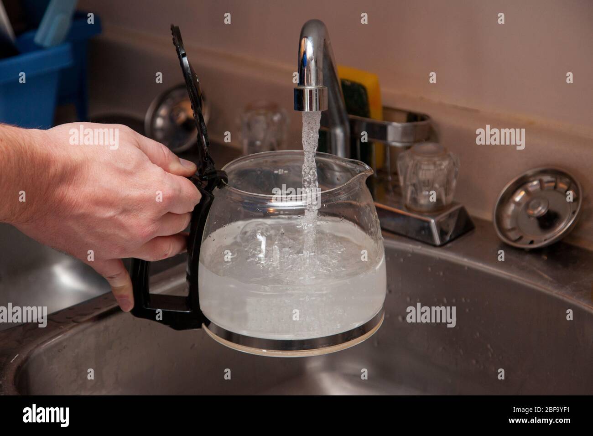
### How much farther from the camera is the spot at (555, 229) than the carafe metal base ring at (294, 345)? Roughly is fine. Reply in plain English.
The gap is 23 centimetres.

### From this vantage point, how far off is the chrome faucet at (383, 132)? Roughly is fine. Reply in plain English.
Roughly 94 centimetres.

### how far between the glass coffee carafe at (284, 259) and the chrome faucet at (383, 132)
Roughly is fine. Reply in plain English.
About 30 centimetres, straight-line.

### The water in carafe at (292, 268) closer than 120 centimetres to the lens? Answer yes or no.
Yes

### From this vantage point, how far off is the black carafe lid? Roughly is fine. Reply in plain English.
Maybe 66 centimetres.

